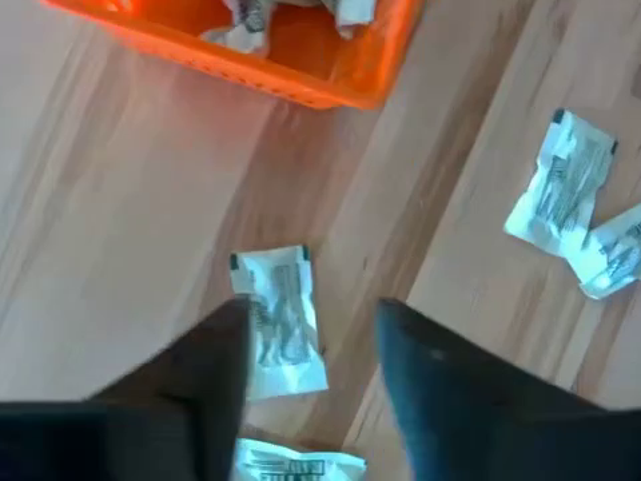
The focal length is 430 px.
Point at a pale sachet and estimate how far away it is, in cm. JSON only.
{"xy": [552, 213], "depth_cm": 19.4}
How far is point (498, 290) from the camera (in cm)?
19.4
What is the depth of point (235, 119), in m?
0.186
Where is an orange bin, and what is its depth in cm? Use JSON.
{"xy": [309, 51], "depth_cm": 18.7}
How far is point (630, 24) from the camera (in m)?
0.199
